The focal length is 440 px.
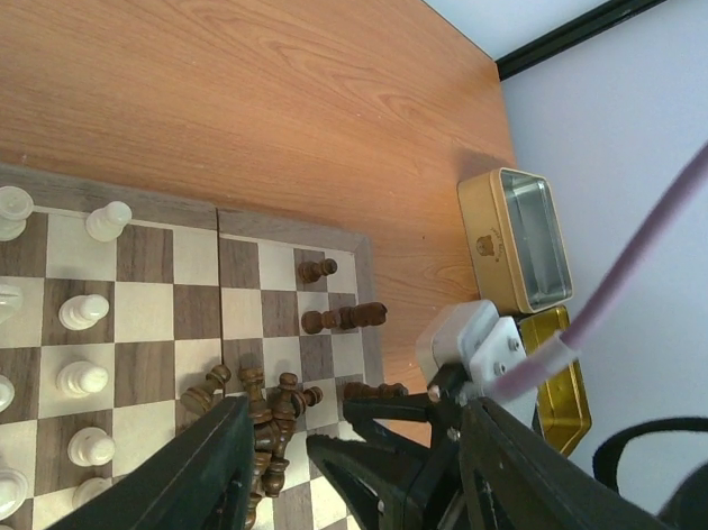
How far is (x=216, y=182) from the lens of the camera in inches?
11.86

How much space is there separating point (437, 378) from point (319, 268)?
0.468 feet

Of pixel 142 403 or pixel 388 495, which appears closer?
pixel 388 495

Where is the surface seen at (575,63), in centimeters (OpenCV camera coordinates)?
(37.5, -34.0, 73.7)

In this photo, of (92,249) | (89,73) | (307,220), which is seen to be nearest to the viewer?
(92,249)

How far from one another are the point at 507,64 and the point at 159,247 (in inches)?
30.32

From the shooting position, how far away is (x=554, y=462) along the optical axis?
0.063 meters

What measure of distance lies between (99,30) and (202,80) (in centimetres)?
6.7

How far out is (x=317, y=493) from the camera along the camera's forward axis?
0.920ft

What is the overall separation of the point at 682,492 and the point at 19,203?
0.241 m

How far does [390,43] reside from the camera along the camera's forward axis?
1.677ft

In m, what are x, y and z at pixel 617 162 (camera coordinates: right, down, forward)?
(0.413, -0.161, 0.686)

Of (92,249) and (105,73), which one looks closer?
(92,249)

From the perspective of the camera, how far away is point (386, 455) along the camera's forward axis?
20.9cm

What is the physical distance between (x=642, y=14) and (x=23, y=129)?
82.7cm

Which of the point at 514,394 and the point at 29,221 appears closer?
the point at 514,394

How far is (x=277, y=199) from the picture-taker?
339mm

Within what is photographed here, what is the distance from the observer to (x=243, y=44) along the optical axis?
344 mm

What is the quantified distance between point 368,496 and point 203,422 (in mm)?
184

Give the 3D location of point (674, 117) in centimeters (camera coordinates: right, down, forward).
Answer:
(47.0, -21.6, 63.9)

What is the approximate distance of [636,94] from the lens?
0.673 m

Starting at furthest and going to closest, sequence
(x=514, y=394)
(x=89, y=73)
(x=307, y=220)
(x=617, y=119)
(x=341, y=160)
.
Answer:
(x=617, y=119) → (x=341, y=160) → (x=307, y=220) → (x=89, y=73) → (x=514, y=394)

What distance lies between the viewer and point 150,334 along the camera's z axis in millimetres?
225
